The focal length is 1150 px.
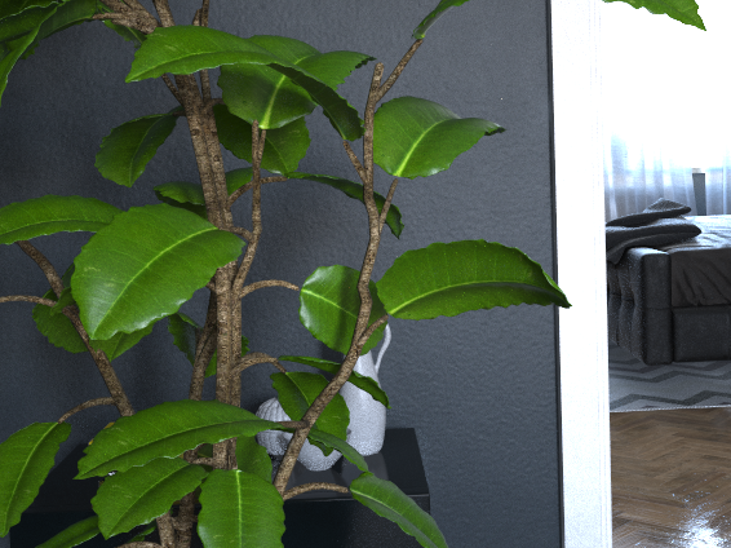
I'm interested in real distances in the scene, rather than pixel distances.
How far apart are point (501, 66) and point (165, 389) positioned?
3.05 feet

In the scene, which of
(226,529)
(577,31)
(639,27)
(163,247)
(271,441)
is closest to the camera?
(163,247)

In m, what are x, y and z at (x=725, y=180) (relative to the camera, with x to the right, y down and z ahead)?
(2.17, -0.57, 6.81)

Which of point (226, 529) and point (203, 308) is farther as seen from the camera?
point (203, 308)

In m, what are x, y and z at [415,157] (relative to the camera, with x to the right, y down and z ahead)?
(0.06, -0.13, 1.26)

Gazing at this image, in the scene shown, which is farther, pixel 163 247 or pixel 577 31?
pixel 577 31

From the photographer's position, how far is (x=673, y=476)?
10.6 feet

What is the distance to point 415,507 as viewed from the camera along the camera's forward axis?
4.11 ft

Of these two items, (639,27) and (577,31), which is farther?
(639,27)

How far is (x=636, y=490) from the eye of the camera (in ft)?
10.2

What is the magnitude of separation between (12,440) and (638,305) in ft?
10.2

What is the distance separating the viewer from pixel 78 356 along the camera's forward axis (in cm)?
231

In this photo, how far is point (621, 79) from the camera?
6785mm

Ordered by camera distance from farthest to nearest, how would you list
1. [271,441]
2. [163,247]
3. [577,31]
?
[577,31]
[271,441]
[163,247]

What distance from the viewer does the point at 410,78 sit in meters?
2.27

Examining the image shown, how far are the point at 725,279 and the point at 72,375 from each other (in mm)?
2663

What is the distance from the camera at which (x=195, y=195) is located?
137 centimetres

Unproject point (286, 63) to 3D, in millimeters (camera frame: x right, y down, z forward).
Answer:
(-70, -185, 1011)

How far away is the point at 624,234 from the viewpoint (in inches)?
172

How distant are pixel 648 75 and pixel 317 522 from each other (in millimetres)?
5461

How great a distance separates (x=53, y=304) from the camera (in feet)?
4.28

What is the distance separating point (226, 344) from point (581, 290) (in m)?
1.22

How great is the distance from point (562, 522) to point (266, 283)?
4.27ft
